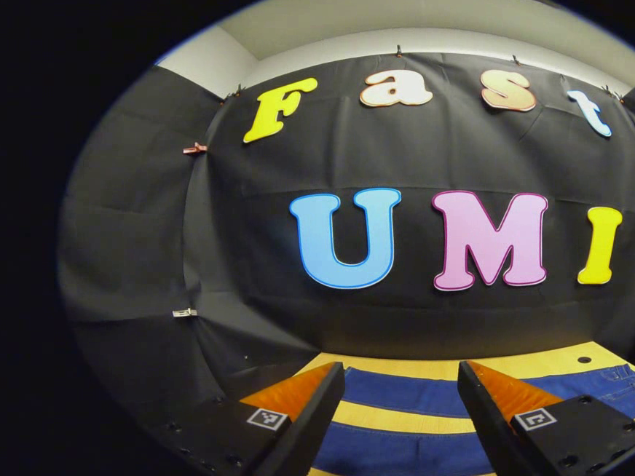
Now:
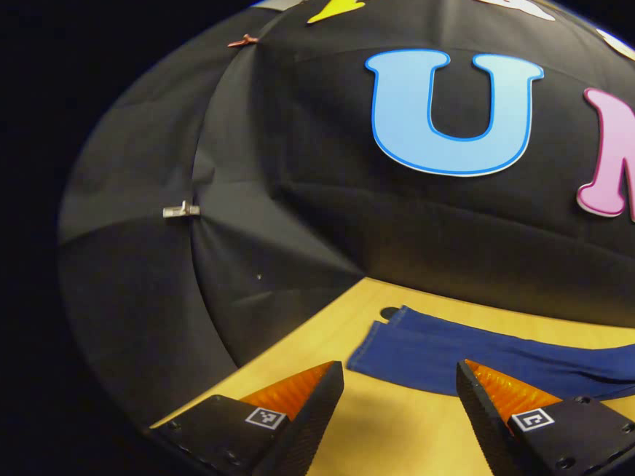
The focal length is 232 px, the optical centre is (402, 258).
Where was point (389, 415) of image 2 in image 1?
hidden
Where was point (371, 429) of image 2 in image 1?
hidden
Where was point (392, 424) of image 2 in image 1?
hidden
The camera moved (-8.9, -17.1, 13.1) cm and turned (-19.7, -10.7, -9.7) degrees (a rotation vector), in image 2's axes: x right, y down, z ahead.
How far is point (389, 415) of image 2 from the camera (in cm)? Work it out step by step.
Match in image 1: hidden, so can't triangulate
Estimated depth ≈ 25.3 cm
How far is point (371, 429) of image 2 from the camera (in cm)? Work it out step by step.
Match in image 1: hidden, so can't triangulate
Estimated depth ≈ 22.8 cm
